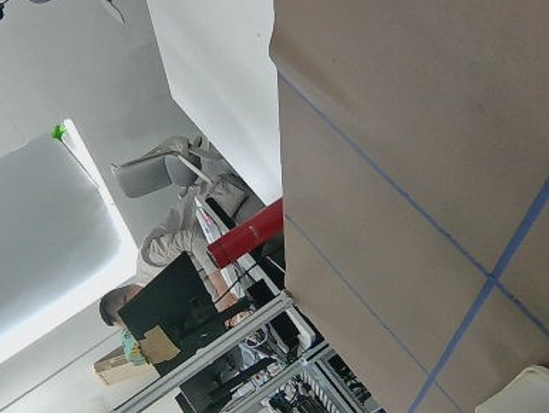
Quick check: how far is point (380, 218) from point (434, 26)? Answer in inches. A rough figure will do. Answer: About 15 inches
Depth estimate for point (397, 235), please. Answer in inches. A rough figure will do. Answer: About 35 inches
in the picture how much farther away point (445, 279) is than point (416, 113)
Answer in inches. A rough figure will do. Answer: About 6 inches
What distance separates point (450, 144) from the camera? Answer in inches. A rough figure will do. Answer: About 27 inches
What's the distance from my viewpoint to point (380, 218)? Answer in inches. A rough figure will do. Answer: About 36 inches
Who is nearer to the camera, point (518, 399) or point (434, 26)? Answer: Point (434, 26)
